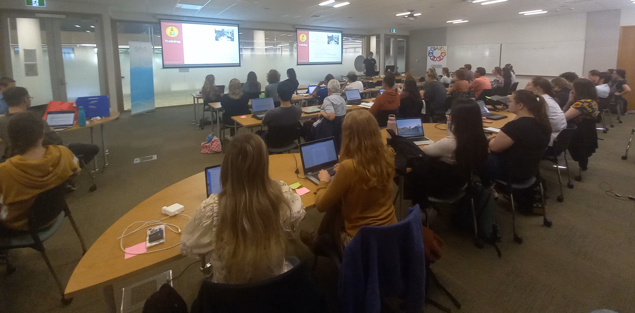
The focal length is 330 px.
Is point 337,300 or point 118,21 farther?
point 118,21

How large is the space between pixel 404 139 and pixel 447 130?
2.17 feet

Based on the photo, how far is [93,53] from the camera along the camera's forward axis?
8.41 metres

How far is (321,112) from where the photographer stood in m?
4.07

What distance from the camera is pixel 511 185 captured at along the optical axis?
2785mm

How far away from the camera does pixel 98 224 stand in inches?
124

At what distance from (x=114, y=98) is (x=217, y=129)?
412 cm

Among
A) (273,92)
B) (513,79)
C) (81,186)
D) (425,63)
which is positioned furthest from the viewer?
(425,63)

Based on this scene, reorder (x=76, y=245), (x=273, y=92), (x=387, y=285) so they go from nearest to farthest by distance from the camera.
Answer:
(x=387, y=285) → (x=76, y=245) → (x=273, y=92)

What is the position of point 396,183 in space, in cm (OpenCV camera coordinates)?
(67, 23, 276)

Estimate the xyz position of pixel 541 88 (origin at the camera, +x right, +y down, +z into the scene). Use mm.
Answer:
(2618, -797, 3799)

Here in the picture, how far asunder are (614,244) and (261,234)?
3.14 m

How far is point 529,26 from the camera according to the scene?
10820 mm

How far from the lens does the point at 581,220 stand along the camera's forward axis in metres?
3.13

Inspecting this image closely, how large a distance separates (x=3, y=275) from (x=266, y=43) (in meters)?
10.3

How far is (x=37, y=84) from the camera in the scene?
7555 mm

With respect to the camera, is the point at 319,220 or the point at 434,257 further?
the point at 319,220

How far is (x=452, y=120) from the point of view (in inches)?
99.5

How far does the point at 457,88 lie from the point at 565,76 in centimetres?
177

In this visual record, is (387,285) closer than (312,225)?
Yes

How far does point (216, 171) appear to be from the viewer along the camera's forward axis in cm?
191

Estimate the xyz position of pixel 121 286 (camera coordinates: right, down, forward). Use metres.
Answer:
(-1.39, 0.92, 2.31)

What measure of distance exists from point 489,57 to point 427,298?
1235 cm
